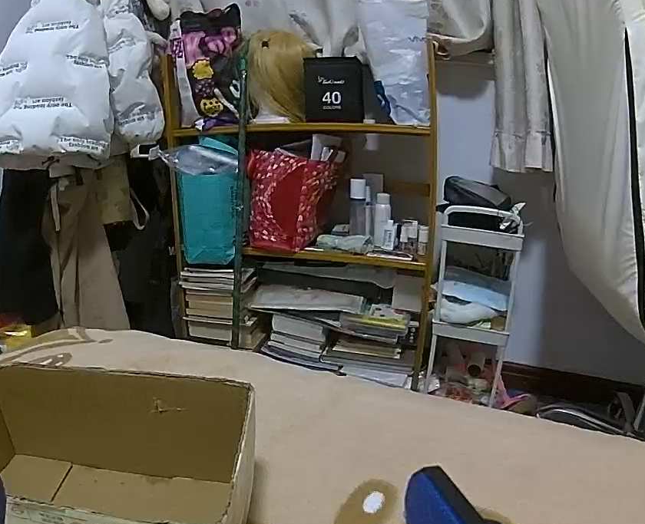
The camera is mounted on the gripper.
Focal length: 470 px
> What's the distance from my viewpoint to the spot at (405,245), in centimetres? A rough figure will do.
123 centimetres or so.
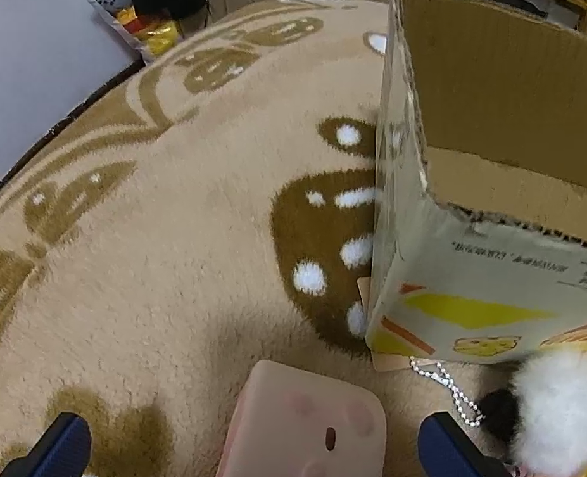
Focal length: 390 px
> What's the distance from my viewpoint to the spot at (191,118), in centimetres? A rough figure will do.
28 centimetres or so.
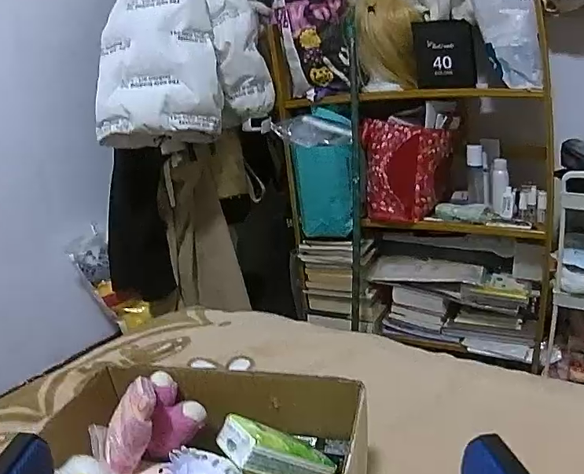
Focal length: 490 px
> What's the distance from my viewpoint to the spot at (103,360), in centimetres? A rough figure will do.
69 centimetres or so.
